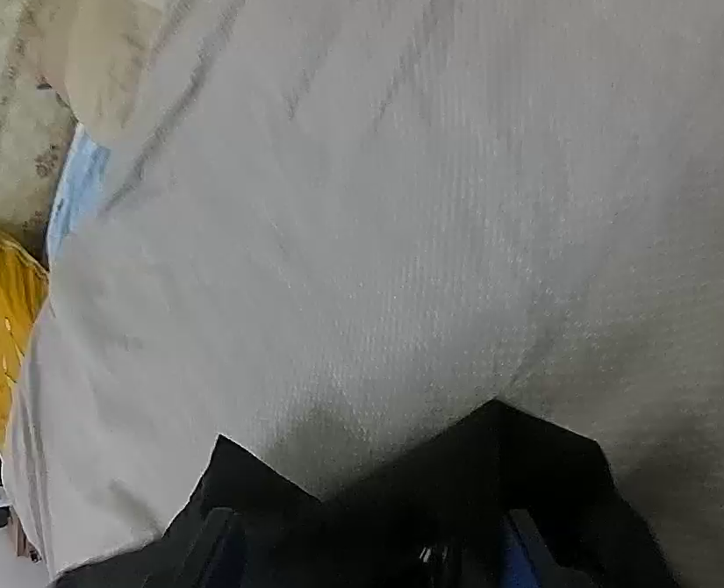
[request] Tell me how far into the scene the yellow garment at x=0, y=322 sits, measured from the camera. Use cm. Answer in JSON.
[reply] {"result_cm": 94.5}
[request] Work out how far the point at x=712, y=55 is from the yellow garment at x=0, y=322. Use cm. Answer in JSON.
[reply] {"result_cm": 119.0}
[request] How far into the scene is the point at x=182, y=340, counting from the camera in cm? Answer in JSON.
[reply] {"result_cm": 49.5}
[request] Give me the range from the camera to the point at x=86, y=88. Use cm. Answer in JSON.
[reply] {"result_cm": 66.7}
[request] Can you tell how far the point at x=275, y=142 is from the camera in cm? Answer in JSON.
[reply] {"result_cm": 40.4}
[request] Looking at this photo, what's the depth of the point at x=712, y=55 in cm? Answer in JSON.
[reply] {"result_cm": 19.4}
